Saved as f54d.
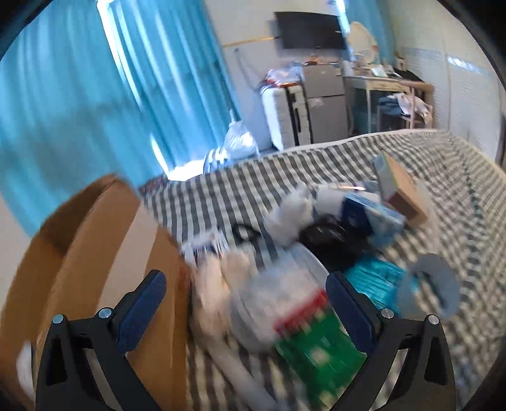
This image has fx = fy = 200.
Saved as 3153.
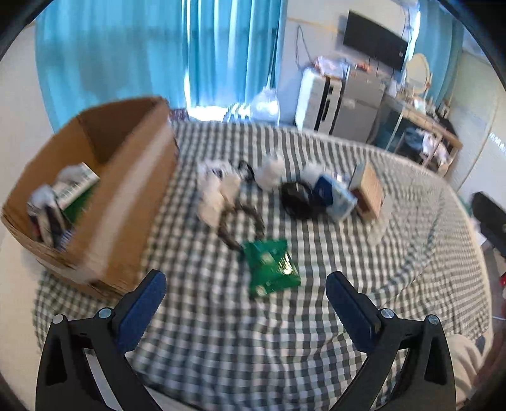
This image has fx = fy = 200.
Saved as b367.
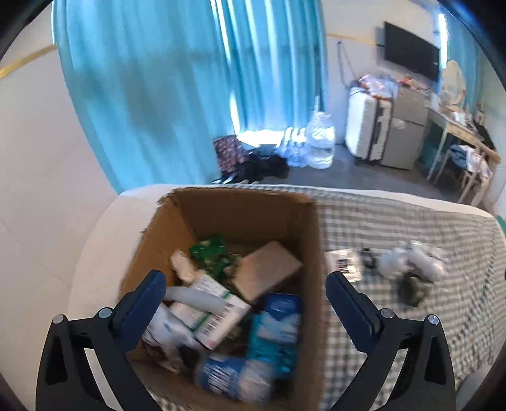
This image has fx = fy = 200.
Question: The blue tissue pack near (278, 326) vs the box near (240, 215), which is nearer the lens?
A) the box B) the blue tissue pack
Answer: B)

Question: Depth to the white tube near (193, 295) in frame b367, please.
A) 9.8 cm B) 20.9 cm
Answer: B)

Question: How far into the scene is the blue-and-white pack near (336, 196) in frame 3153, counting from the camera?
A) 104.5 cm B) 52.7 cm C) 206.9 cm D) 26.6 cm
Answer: D)

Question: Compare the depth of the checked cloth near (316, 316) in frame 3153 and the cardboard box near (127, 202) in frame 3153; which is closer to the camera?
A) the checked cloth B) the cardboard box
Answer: B)

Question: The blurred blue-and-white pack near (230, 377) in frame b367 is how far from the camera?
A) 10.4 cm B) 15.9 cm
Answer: B)

